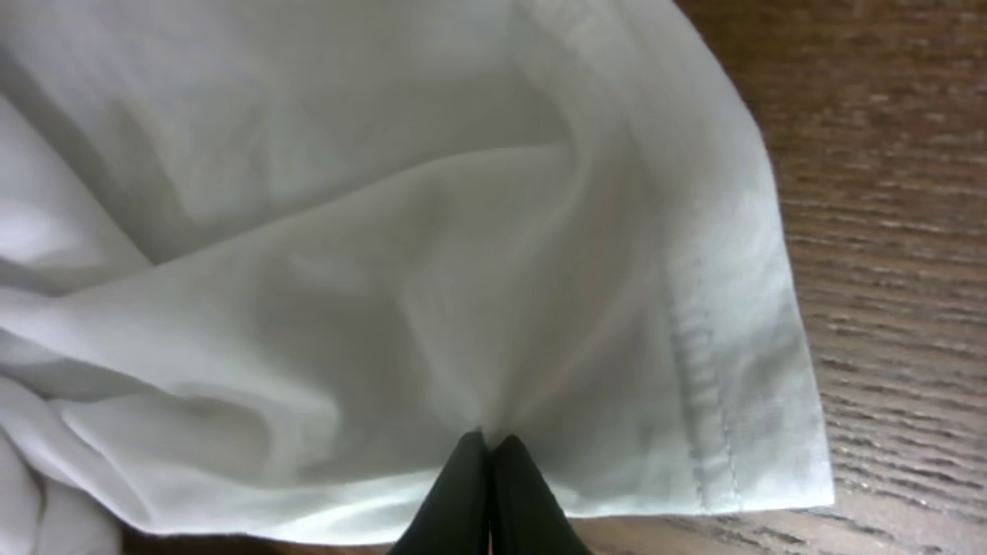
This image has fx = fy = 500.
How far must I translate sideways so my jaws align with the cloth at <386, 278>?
Left: 21 millimetres
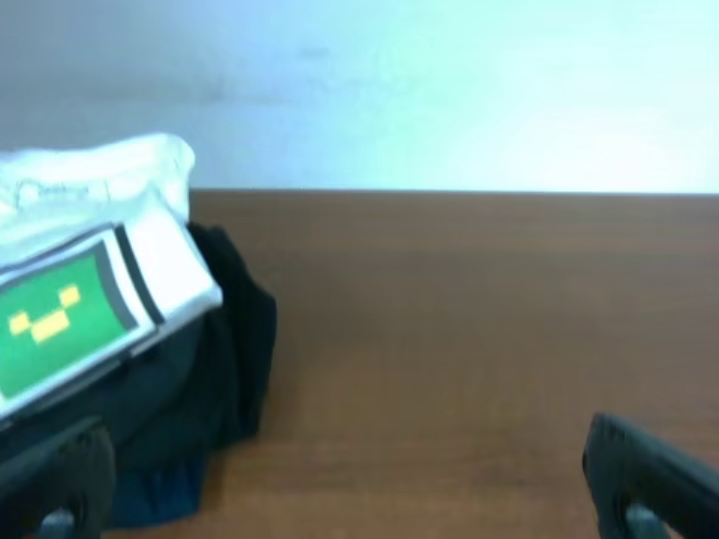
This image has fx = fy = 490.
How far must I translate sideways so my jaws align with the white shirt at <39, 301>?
Left: 150 millimetres
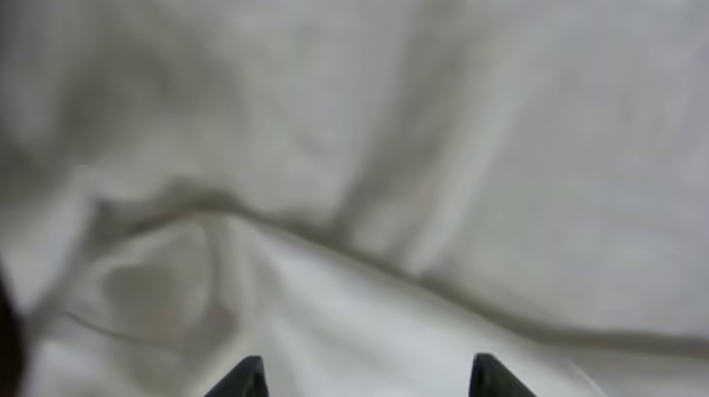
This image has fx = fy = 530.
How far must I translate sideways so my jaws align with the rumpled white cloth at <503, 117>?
Right: 47 millimetres
